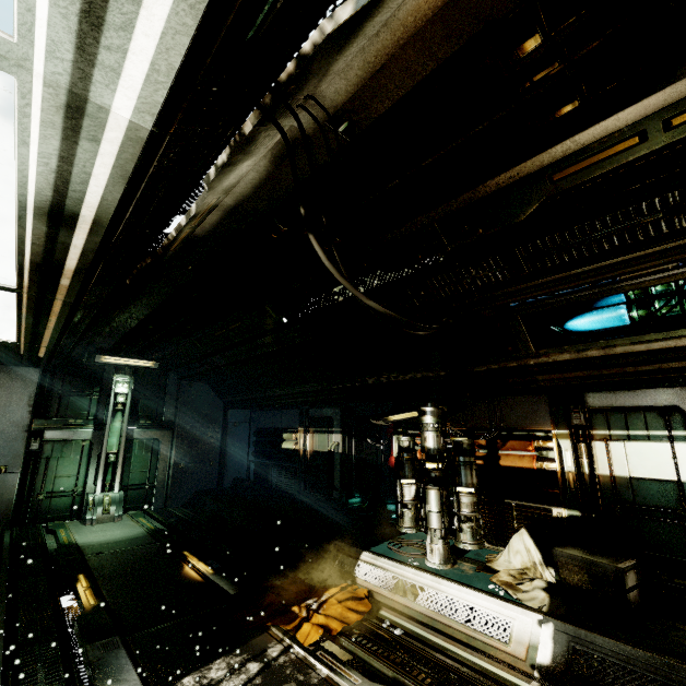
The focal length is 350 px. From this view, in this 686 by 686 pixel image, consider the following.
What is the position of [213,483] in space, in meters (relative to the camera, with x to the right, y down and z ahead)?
(-4.50, 4.89, 12.07)

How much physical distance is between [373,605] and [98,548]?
6.03 metres

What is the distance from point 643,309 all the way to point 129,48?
5.62 meters

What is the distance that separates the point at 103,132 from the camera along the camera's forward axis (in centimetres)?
190

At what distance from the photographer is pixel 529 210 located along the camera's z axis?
3314 millimetres

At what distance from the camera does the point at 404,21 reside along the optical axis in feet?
6.43

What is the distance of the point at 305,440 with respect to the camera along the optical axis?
1070 centimetres

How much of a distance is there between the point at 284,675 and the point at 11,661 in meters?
2.97

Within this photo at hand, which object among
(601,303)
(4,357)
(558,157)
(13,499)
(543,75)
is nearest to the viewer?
(543,75)

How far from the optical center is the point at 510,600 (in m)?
4.30

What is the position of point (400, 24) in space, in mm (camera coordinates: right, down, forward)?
(321, -1782, 1975)

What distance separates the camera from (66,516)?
30.7 ft

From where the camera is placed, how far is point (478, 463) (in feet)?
21.9

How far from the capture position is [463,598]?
4.55 metres

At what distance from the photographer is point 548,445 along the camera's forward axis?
19.3ft

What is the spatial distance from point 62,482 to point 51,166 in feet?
34.6

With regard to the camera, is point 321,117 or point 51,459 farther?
point 51,459

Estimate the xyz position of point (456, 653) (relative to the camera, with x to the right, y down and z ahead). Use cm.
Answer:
(129, 356, 398)

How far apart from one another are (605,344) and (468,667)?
4032mm

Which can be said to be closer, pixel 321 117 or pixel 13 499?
pixel 321 117

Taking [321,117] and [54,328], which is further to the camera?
[54,328]

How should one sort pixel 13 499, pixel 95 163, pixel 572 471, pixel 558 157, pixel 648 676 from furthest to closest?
pixel 13 499, pixel 572 471, pixel 648 676, pixel 558 157, pixel 95 163

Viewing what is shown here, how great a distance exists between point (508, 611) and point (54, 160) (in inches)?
238
